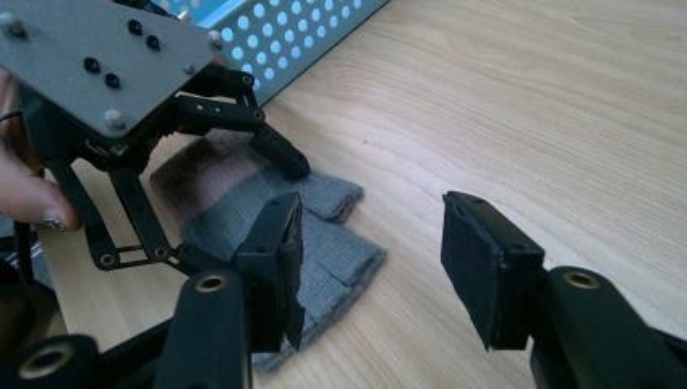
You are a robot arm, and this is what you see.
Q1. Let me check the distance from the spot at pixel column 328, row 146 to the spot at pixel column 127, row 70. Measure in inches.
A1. The distance separating the spot at pixel column 328, row 146 and the spot at pixel column 127, row 70 is roughly 5.9 inches.

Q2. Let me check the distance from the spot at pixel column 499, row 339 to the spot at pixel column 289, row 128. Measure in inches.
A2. The distance separating the spot at pixel column 499, row 339 and the spot at pixel column 289, row 128 is roughly 9.3 inches.

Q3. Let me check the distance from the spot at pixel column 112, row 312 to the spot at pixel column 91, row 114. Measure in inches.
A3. The distance separating the spot at pixel column 112, row 312 and the spot at pixel column 91, row 114 is roughly 6.6 inches.

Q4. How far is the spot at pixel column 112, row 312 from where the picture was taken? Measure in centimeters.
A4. The camera is separated from the spot at pixel column 112, row 312 by 23.2 centimeters.

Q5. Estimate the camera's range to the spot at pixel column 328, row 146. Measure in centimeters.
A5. Seen from the camera, the spot at pixel column 328, row 146 lies at a depth of 26.2 centimeters.

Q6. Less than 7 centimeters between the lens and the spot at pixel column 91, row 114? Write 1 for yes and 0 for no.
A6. 0

